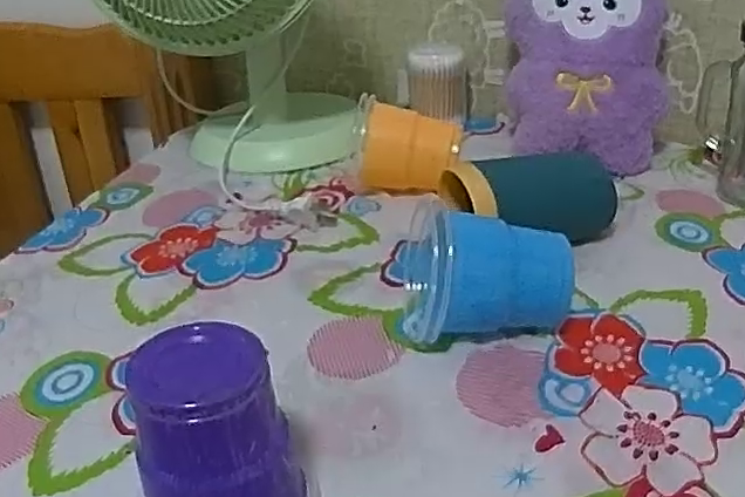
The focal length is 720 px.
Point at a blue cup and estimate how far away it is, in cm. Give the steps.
Location: (472, 271)
Opposite edges: (486, 217), (486, 334)
Apparent size = 334 - 217 = 117 px
Real size ~ 6.1 cm
Distance from the camera = focal length * real size / apparent size = 720 * 6.1 / 117 = 37.5 cm
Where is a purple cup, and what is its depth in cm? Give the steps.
Location: (224, 483)
Opposite edges: (136, 453), (287, 429)
Apparent size = sqrt((287 - 136)**2 + (453 - 429)**2) = 153 px
Real size ~ 5.8 cm
Distance from the camera = focal length * real size / apparent size = 720 * 5.8 / 153 = 27.3 cm
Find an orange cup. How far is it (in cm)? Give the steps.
Location: (407, 149)
Opposite edges: (360, 141), (458, 156)
Apparent size = sqrt((458 - 360)**2 + (156 - 141)**2) = 99 px
Real size ~ 7.3 cm
Distance from the camera = focal length * real size / apparent size = 720 * 7.3 / 99 = 53.1 cm
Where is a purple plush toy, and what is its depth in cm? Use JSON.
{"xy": [589, 86], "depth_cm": 52.9}
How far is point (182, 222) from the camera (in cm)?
54.8
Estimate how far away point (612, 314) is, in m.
0.39
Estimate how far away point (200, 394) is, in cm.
24.9
